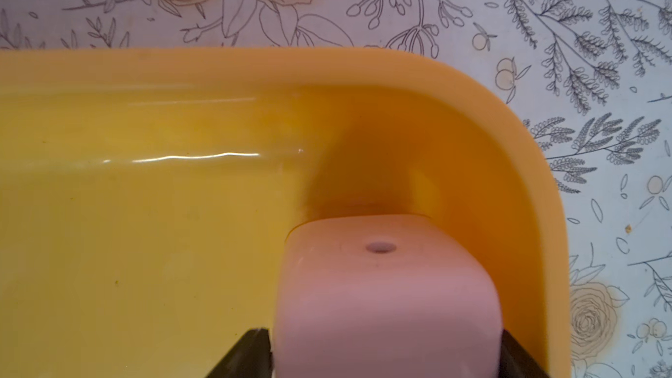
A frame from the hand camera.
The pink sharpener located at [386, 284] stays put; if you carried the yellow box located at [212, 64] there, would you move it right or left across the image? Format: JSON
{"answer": "right"}
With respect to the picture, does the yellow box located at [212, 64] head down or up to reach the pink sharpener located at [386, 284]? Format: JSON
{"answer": "down"}
